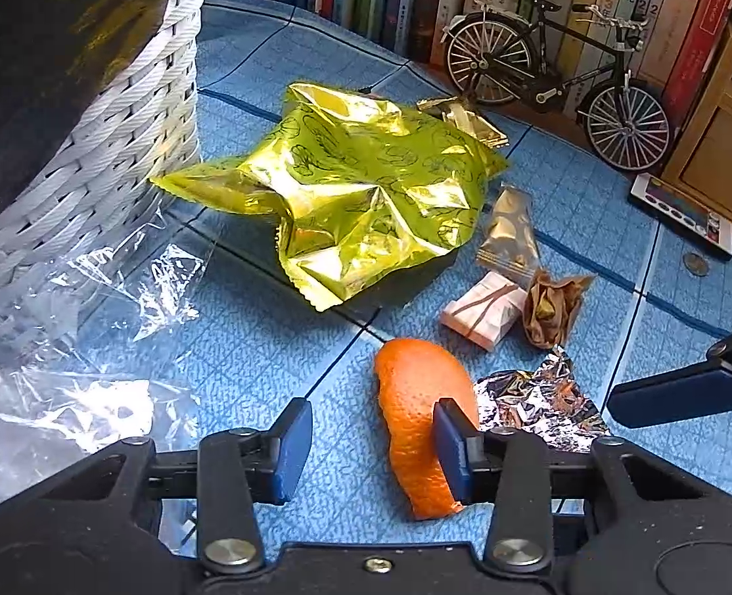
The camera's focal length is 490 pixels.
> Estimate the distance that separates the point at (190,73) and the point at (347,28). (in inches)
9.2 in
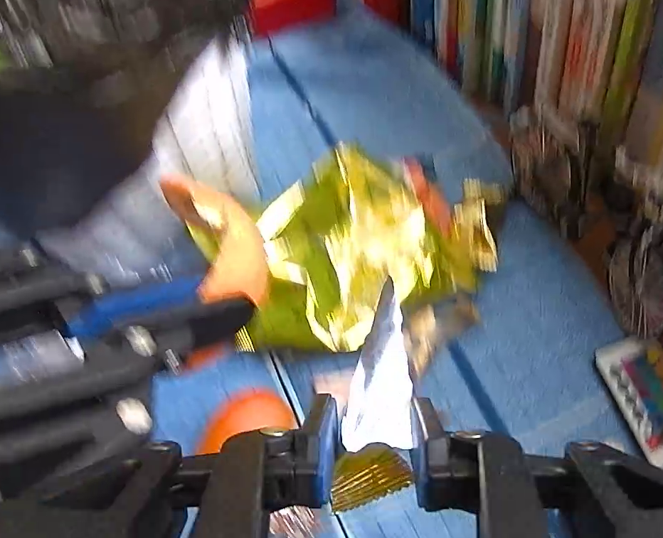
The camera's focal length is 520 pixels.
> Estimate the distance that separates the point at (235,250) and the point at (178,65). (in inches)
4.8 in
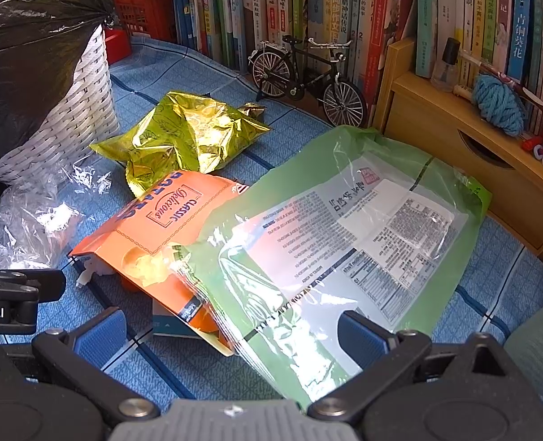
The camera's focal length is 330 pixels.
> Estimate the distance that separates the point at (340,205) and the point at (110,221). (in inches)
8.2 in
